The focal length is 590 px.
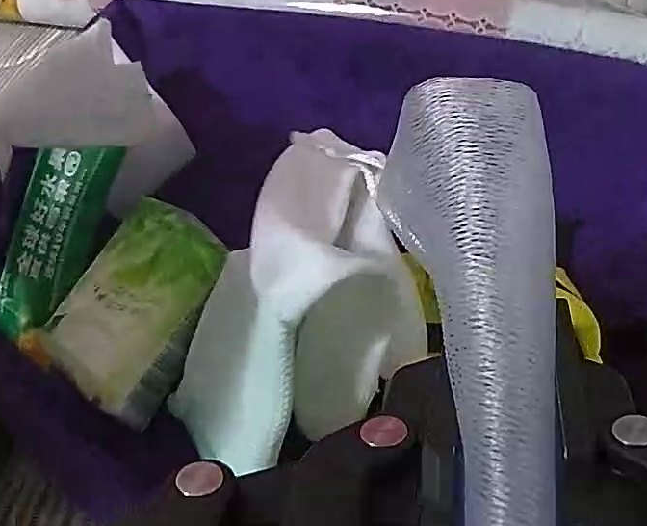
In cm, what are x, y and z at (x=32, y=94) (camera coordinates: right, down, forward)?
(-11.0, -5.3, 19.2)

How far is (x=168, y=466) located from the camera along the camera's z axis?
182 millimetres

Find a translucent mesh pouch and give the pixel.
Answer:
(486,242)

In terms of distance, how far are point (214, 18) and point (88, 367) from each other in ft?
0.59

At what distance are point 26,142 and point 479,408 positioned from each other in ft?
0.61

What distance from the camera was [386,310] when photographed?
14.9cm

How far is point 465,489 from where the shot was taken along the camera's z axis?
0.08 meters

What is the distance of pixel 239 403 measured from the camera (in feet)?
0.53

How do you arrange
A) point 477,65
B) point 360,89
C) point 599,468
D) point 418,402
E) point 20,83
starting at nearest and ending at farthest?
point 599,468 < point 418,402 < point 20,83 < point 477,65 < point 360,89

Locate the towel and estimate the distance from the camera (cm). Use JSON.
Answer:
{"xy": [640, 134], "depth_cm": 18.2}

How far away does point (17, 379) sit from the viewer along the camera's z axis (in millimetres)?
213

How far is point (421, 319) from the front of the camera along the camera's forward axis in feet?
0.52

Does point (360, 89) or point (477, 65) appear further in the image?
point (360, 89)

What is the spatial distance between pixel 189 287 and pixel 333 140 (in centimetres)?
7.2

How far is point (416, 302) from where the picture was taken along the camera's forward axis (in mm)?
155

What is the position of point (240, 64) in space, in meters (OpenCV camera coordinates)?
(-0.044, -0.094, 0.278)

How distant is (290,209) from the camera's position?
0.16m

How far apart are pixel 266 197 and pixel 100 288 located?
8.7 cm

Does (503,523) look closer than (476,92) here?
Yes
